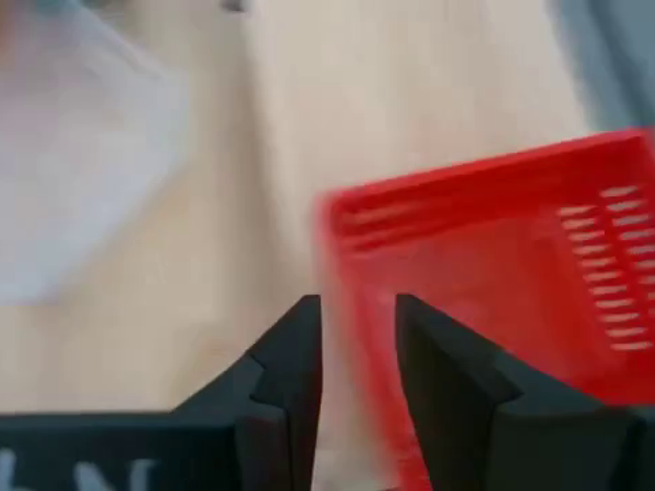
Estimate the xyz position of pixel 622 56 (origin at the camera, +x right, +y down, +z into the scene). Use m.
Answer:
(0.931, -0.596, 1.404)

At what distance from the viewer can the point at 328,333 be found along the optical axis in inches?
14.05

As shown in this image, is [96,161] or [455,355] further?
[96,161]

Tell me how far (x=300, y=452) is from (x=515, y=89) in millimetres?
458

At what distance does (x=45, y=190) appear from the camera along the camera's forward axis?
353 millimetres

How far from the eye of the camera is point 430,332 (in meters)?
0.08

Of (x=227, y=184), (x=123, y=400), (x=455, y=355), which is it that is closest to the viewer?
(x=455, y=355)

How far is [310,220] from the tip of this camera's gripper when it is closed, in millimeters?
277

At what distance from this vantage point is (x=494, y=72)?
17.52 inches

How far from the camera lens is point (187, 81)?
39.8 centimetres

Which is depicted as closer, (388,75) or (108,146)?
(108,146)

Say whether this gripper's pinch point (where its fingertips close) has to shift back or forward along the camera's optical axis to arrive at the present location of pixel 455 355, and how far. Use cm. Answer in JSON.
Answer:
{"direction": "back", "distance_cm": 3.5}

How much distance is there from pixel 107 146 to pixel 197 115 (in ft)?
0.26

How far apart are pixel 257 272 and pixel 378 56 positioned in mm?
246

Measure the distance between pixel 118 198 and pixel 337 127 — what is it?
201 mm

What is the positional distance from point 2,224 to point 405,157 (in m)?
0.34

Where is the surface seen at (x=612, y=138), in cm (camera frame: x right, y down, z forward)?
(14.0, -5.3, 21.9)

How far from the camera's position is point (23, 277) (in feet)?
1.09

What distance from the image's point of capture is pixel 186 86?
39.6 centimetres

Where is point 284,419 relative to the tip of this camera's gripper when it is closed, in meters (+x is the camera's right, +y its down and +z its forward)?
(-0.014, 0.003, -0.055)

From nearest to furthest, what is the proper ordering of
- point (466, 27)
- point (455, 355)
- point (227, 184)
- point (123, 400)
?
point (455, 355), point (123, 400), point (227, 184), point (466, 27)

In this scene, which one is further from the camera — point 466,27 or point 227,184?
point 466,27

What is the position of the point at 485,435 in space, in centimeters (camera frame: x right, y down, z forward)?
(2.2, 2.7, 6.3)

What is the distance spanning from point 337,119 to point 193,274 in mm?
192

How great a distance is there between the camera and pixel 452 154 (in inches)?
16.48

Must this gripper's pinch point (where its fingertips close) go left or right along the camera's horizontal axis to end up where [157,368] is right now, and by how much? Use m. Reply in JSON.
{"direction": "left", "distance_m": 0.137}

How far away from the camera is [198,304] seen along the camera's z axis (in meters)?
0.35
